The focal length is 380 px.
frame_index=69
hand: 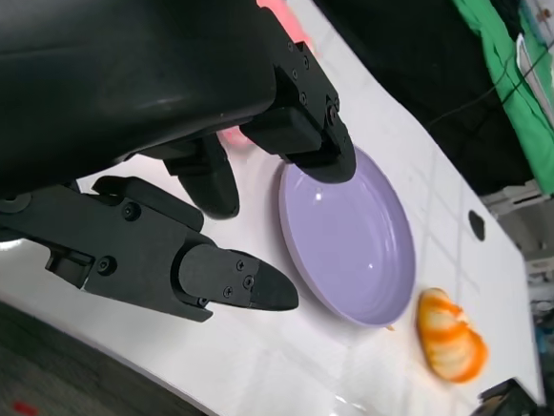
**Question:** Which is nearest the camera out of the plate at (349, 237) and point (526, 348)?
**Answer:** The plate at (349, 237) is nearer.

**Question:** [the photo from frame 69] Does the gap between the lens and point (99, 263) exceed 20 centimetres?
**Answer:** No

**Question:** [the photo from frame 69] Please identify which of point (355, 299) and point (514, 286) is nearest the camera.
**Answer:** The nearer one is point (355, 299).

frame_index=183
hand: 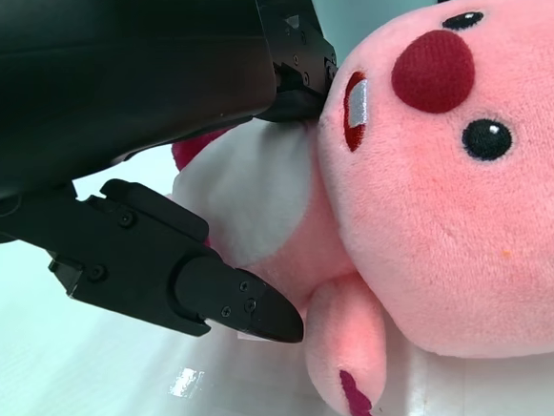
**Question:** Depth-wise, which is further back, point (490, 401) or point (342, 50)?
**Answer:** The farther one is point (342, 50).

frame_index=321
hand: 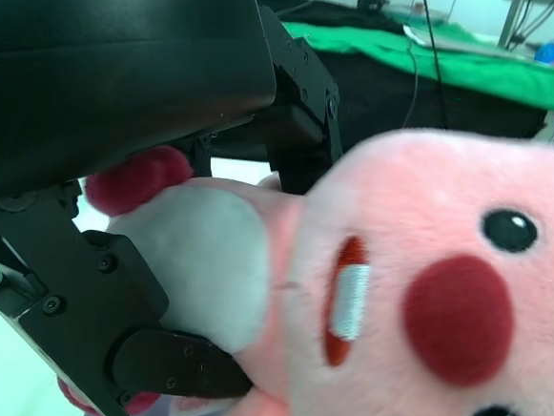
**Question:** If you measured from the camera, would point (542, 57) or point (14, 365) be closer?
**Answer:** Point (14, 365) sits closer.

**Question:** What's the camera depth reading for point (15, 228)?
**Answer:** Close to 6.8 centimetres.

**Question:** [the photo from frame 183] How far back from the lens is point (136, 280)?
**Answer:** It's roughly 8.7 centimetres from the lens.

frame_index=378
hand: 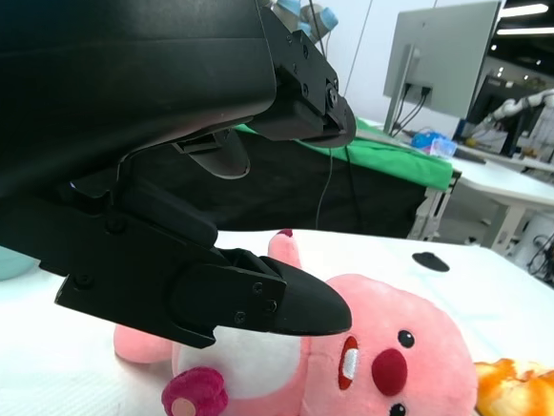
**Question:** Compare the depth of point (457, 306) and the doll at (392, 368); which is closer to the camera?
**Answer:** Closer: the doll at (392, 368)

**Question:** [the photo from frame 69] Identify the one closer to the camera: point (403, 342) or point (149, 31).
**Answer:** It's point (149, 31).

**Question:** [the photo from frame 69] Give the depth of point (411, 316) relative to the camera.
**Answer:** Somewhere near 42.6 centimetres.

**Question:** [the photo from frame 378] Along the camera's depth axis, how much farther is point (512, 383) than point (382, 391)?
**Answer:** Looks like 10.1 centimetres.

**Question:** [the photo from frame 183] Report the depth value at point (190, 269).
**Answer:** Around 9.6 centimetres.

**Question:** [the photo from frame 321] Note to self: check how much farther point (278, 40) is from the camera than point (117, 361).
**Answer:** Close to 3.2 centimetres.

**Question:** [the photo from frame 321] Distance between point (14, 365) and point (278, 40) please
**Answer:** Approximately 20.7 centimetres.

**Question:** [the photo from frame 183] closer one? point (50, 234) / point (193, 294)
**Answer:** It's point (50, 234).

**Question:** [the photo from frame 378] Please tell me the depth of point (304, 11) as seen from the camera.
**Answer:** Its depth is about 131.5 centimetres.

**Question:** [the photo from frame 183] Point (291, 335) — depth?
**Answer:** Approximately 12.4 centimetres.

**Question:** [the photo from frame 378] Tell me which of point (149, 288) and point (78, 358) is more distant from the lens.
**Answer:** Point (78, 358).

